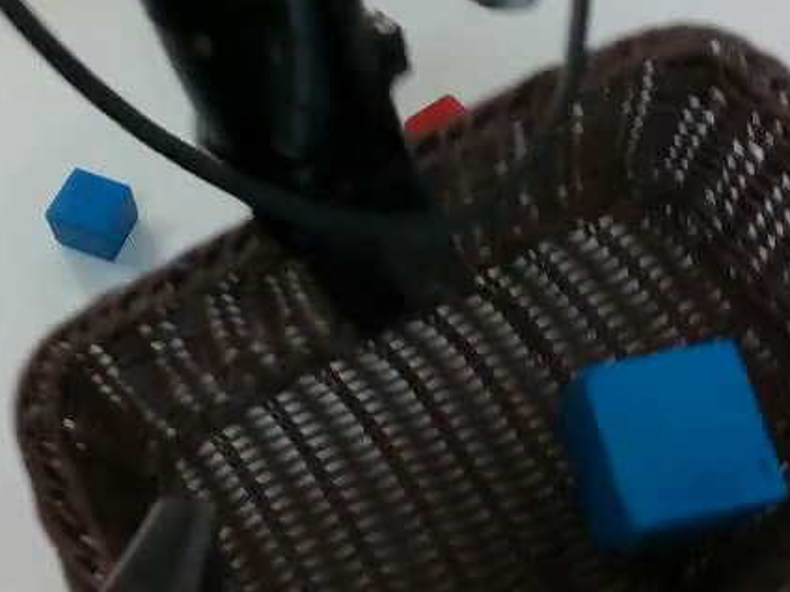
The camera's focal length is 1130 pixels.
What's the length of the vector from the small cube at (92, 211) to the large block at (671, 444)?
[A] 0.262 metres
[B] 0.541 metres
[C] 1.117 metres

[A]

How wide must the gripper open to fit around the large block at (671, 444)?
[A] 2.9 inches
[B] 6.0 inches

[A]

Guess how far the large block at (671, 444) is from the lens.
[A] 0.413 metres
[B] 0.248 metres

[A]

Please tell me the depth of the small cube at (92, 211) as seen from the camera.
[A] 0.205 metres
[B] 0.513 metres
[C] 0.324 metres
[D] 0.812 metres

[B]

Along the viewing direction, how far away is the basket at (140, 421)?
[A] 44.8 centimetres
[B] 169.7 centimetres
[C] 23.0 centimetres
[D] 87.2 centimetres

[A]

